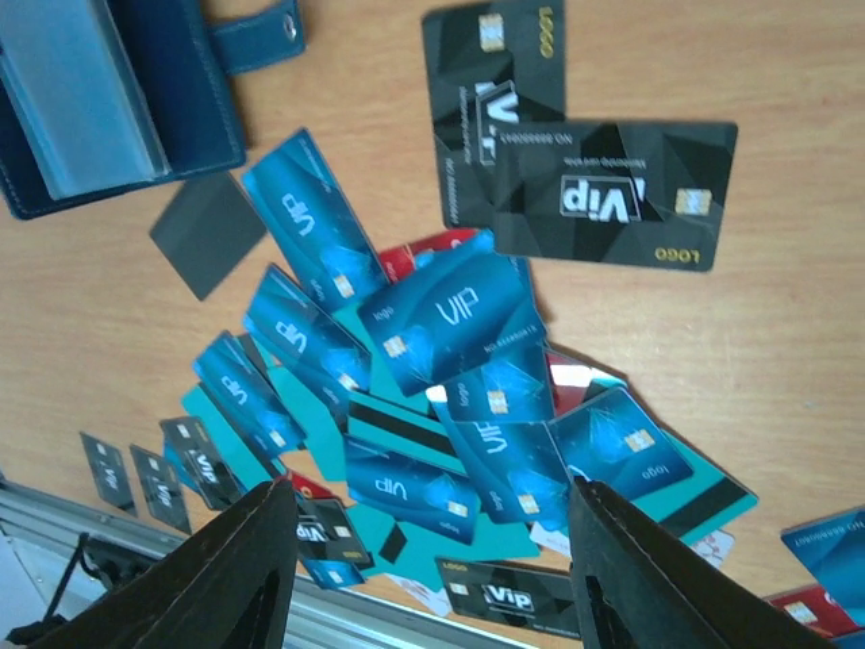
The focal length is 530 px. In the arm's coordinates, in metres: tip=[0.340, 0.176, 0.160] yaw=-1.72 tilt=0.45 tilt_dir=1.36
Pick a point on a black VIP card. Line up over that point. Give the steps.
Black VIP card: at (493, 53)
Spot straight below the gripper: (592, 268)
Gap right in the picture ≈ -0.045 m
Gap up in the picture ≈ 0.079 m
Picture right, in the arm's axes = (cos(yaw), sin(yaw)) = (cos(-1.72), sin(-1.72)) = (-0.149, -0.989)
Picture up, in the arm's axes = (-sin(yaw), cos(yaw)) = (0.989, -0.149)
Move = gap right × picture right + gap up × picture up = -0.045 × (-0.149, -0.989) + 0.079 × (0.989, -0.149) = (0.085, 0.033) m
Goal = tip + move = (0.340, 0.176) + (0.085, 0.033) = (0.425, 0.209) m
Distance to move = √(0.085² + 0.033²) = 0.091 m
Lined up before moving (within 0.02 m)? 0.091 ≥ 0.02, so no
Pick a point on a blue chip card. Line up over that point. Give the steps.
Blue chip card: at (299, 199)
Spot straight below the gripper: (592, 268)
Gap right in the picture ≈ -0.145 m
Gap up in the picture ≈ 0.016 m
Picture right, in the arm's axes = (cos(yaw), sin(yaw)) = (cos(-1.72), sin(-1.72)) = (-0.149, -0.989)
Picture up, in the arm's axes = (-sin(yaw), cos(yaw)) = (0.989, -0.149)
Move = gap right × picture right + gap up × picture up = -0.145 × (-0.149, -0.989) + 0.016 × (0.989, -0.149) = (0.037, 0.141) m
Goal = tip + move = (0.340, 0.176) + (0.037, 0.141) = (0.377, 0.317) m
Distance to move = √(0.037² + 0.141²) = 0.146 m
Lined up before moving (within 0.02 m)? 0.146 ≥ 0.02, so no
